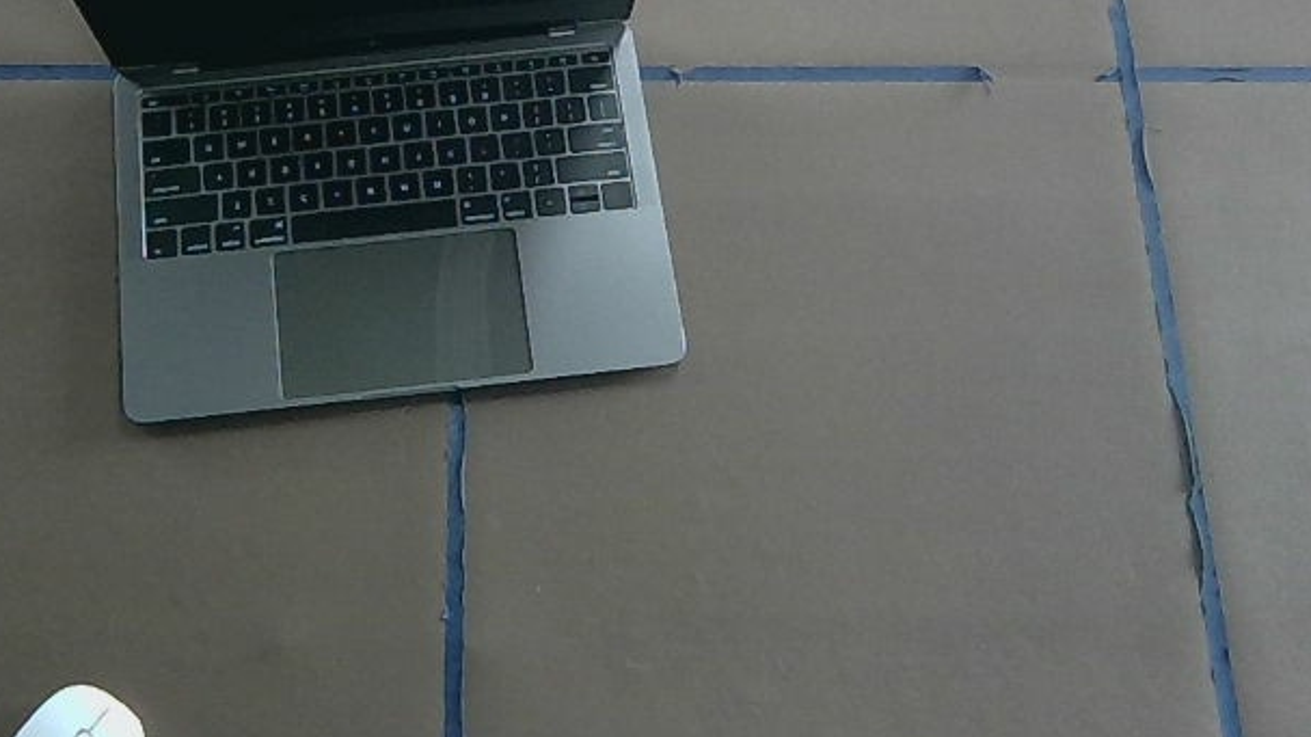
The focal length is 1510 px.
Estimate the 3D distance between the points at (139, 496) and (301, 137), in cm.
22.0
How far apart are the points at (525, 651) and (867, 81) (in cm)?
38.8
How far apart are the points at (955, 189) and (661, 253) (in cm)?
17.8
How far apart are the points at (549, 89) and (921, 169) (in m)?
0.22
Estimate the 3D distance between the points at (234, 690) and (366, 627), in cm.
7.3
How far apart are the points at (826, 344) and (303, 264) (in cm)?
29.5
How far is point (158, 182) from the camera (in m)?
0.86
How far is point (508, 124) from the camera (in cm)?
87.8
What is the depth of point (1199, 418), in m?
0.82
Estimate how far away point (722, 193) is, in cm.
87.0
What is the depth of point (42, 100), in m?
0.89
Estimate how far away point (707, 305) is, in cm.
85.2
